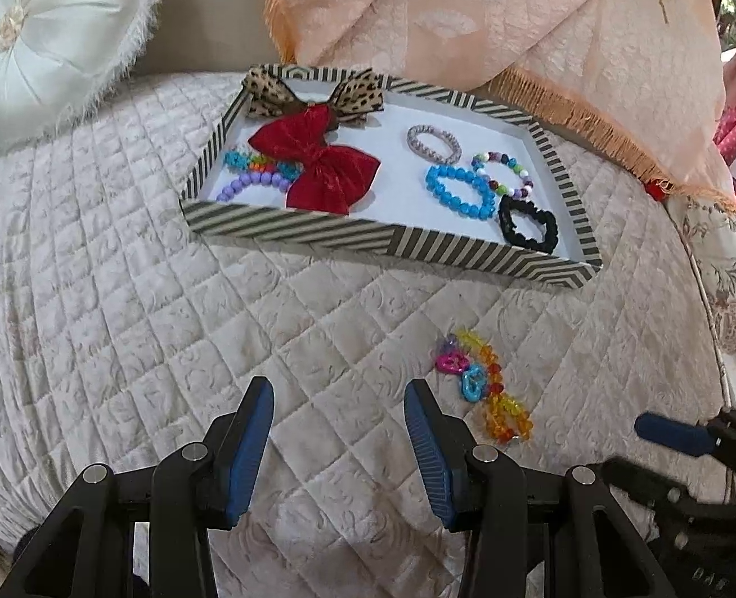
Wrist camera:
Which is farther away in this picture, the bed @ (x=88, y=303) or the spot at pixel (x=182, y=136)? The spot at pixel (x=182, y=136).
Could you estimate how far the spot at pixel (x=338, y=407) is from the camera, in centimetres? About 19 cm.
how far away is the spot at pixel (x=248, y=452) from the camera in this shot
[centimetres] About 8 cm.
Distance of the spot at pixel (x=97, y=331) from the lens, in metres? About 0.18 m.
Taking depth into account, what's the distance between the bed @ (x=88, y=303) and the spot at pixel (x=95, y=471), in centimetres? About 19 cm.
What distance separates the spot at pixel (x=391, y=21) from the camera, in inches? About 13 in.
